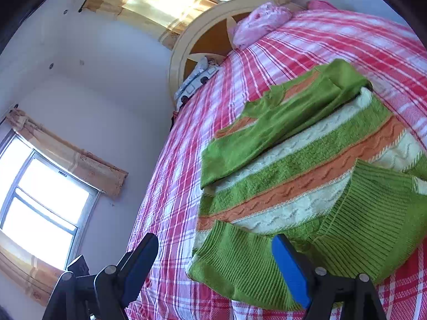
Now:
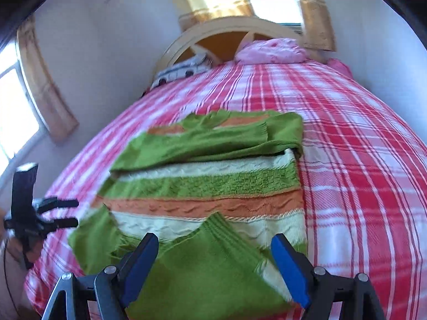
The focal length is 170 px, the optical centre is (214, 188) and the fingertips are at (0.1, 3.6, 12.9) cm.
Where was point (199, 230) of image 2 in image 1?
[349, 184]
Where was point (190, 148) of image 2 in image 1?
[278, 127]
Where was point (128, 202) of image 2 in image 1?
[247, 204]
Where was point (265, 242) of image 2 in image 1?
[402, 166]
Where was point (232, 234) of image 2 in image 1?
[381, 170]
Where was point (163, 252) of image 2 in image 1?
[330, 222]
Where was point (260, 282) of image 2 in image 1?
[420, 196]
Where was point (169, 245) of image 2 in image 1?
[333, 212]
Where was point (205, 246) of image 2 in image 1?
[364, 194]
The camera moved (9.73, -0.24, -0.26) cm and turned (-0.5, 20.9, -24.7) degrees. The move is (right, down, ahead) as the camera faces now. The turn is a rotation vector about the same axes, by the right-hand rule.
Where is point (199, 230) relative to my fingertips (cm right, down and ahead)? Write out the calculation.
In image 1: (349, 184)
Lens distortion: too large to triangulate
Estimated depth ≈ 19.2 cm
Right of the camera = (x - centre x) * depth / focal length = (199 - 214) * 19.2 / 170 = -1.7 cm
Down from the camera = (y - centre y) * depth / focal length = (230 - 188) * 19.2 / 170 = 4.7 cm
Offset = (right, down, depth) - fingertips = (-1.7, 4.7, 19.2) - (0.1, 3.6, 12.9) = (-1.8, 1.1, 6.3) cm
Between the fingers? no
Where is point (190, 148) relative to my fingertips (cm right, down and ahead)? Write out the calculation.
In image 1: (278, 127)
Lens distortion: too large to triangulate
Estimated depth ≈ 31.1 cm
Right of the camera ≈ -4.5 cm
Down from the camera ≈ -7.6 cm
Offset = (right, down, depth) - fingertips = (-4.5, -7.6, 31.1) - (0.1, 3.6, 12.9) = (-4.6, -11.2, 18.2) cm
Between the fingers? no
